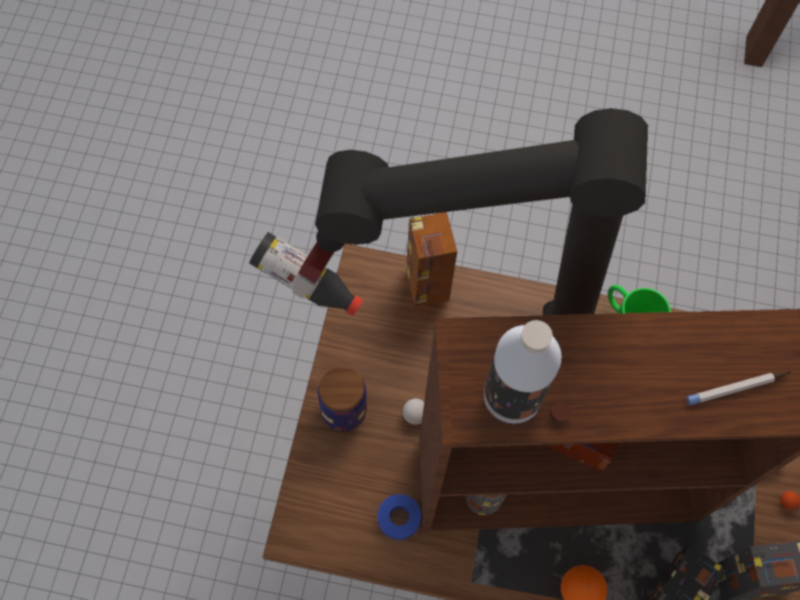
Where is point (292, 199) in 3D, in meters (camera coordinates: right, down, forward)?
(-0.303, -0.284, 2.780)

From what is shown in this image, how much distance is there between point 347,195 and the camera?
1188mm

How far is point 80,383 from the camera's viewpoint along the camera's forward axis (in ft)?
8.363

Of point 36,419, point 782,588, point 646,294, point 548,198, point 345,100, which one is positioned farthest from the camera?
point 345,100

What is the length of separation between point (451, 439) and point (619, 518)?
23.43 inches

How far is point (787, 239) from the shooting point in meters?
2.760

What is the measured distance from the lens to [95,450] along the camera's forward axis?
2479mm

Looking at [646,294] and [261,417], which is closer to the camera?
[646,294]

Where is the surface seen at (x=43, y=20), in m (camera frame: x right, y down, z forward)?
(-1.091, -0.855, 3.013)

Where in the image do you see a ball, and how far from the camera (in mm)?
[790,500], 1589 mm

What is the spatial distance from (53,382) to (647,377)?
184.0 centimetres

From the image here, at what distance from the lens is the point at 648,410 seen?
113.1cm

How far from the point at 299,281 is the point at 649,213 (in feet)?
5.399

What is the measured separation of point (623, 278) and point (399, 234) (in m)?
0.628

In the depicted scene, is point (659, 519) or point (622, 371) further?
point (659, 519)

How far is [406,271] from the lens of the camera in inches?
69.61

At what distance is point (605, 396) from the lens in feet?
3.728

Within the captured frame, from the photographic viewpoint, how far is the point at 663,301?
65.09 inches
